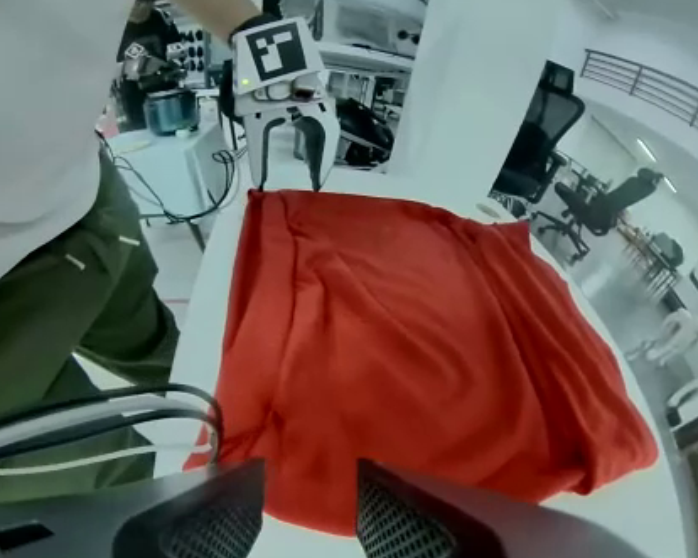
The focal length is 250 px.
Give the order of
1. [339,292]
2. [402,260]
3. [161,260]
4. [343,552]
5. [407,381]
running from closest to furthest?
[343,552] < [407,381] < [339,292] < [402,260] < [161,260]

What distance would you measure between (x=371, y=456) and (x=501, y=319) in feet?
0.677

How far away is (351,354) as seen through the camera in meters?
0.184

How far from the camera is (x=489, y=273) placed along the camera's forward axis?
0.320 metres

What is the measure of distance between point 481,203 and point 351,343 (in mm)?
530

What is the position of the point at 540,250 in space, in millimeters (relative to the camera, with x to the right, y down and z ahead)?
(383, -71, 470)

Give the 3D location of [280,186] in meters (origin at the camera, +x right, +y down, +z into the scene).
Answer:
(-0.110, -0.159, 0.418)

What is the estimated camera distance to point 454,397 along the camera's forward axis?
0.585 ft

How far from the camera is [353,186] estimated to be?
460 mm

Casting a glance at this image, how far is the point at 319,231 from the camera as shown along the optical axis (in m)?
0.297

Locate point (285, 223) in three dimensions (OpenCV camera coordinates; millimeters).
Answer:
(-70, -64, 285)

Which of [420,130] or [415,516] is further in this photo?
[420,130]

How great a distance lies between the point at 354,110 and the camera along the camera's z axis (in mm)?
926

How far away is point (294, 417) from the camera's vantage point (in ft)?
0.441

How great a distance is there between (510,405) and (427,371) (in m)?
0.080

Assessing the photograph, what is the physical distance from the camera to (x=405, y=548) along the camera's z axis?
5.1 centimetres

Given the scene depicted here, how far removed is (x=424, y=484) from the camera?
0.061 meters

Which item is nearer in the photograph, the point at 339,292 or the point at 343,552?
the point at 343,552

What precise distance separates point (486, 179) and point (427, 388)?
0.734m

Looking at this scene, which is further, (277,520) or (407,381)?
(407,381)

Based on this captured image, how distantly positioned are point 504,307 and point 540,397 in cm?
10.9

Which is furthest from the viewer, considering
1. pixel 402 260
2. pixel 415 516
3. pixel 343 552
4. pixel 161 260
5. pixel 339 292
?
pixel 161 260

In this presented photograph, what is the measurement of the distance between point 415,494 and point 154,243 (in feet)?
6.013
